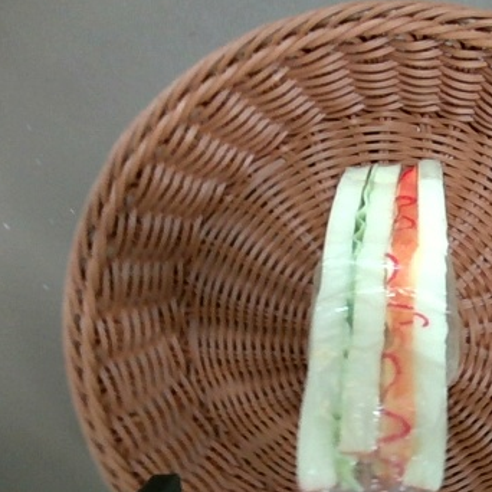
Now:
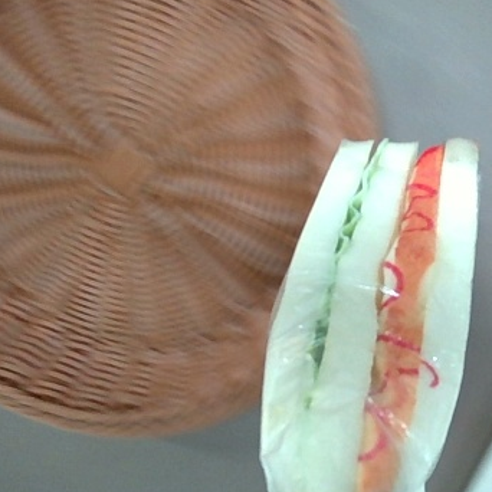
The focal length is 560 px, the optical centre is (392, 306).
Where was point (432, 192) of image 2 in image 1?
moved
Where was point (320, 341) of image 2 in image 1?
moved
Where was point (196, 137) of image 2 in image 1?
[478, 319]
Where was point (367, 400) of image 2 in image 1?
moved
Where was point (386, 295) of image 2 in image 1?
moved
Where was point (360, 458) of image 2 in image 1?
moved
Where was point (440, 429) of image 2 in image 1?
moved
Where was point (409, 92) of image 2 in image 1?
out of view
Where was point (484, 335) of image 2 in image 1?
out of view
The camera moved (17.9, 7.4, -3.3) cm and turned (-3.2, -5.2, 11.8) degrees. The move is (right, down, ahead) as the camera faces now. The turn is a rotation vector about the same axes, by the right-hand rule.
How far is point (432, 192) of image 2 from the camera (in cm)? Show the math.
Same point in image 1: it moved, so can't triangulate
Depth by eye ≈ 17.0 cm
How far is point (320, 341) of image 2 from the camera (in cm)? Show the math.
Same point in image 1: it moved, so can't triangulate
Depth by eye ≈ 14.1 cm
